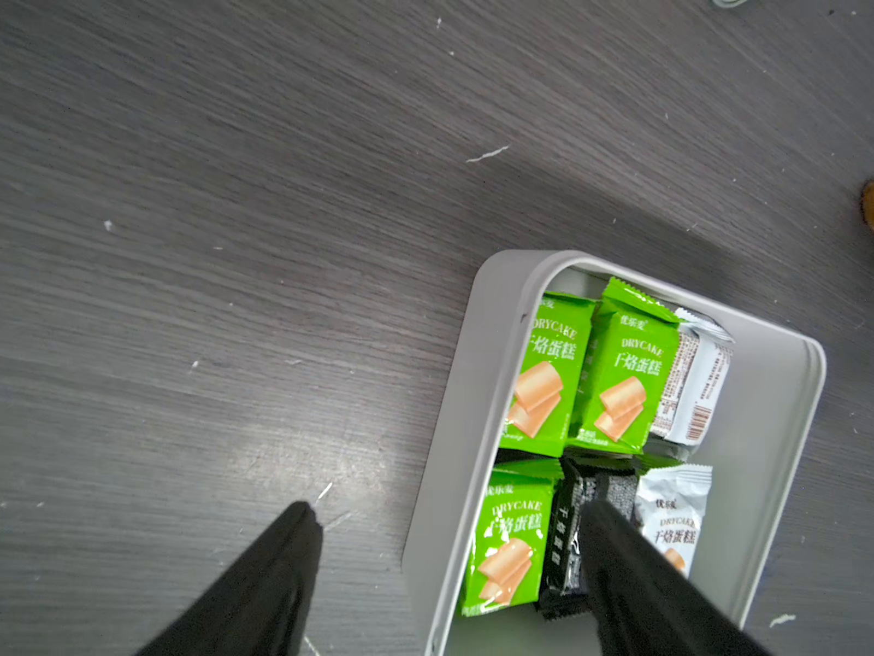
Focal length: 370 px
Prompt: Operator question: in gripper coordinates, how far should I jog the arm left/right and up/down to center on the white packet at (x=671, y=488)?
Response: The in-plane displacement from the gripper axis to the white packet at (x=671, y=488) amounts to 5.2 inches to the right and 3.4 inches down.

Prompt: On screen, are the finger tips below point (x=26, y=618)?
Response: No.

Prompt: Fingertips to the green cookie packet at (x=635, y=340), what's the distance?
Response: The fingertips are 5.4 inches from the green cookie packet at (x=635, y=340).

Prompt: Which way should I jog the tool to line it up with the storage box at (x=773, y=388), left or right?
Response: Should be right.

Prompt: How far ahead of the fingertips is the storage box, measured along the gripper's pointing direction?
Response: It's 4.3 inches.

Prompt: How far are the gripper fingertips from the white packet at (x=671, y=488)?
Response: The white packet at (x=671, y=488) is 7.0 inches away.

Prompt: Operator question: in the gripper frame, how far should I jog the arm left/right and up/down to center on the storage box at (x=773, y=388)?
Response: The in-plane displacement from the gripper axis to the storage box at (x=773, y=388) amounts to 7.6 inches to the right and 1.6 inches down.

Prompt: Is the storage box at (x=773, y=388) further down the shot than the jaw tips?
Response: No.

